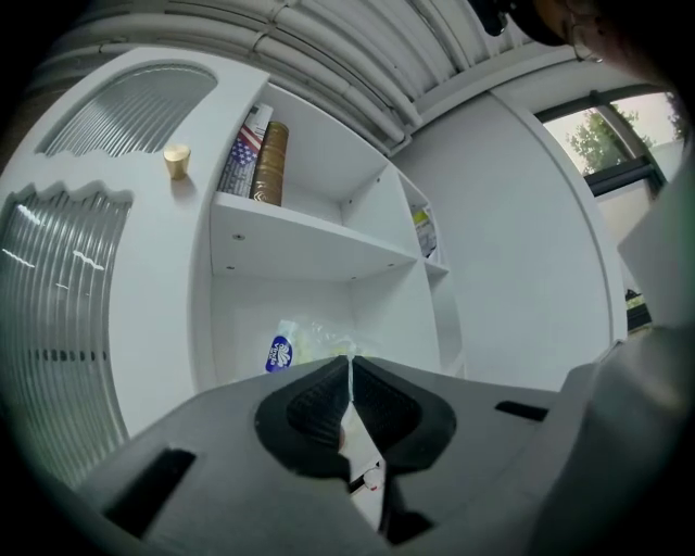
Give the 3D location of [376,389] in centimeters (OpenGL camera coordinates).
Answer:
(1.6, -6.1, -7.9)

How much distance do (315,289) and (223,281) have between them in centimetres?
22.6

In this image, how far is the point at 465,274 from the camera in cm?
76.9

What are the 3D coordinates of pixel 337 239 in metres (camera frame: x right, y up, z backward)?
(-0.015, 0.053, -0.221)

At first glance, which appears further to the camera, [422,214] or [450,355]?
[422,214]

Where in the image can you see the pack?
[299, 342]

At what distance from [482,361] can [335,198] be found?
1.033 meters

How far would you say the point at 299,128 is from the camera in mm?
295

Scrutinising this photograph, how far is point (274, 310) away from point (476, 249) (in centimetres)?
95.7

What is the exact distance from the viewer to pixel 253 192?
0.174m

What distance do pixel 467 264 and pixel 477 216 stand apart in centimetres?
27.5

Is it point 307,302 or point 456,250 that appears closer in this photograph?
point 307,302

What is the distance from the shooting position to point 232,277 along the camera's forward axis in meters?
0.304

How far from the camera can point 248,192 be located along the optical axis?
157 mm

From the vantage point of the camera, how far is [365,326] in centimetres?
47.5

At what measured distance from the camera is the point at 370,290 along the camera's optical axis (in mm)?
467

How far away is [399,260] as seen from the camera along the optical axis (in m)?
0.351
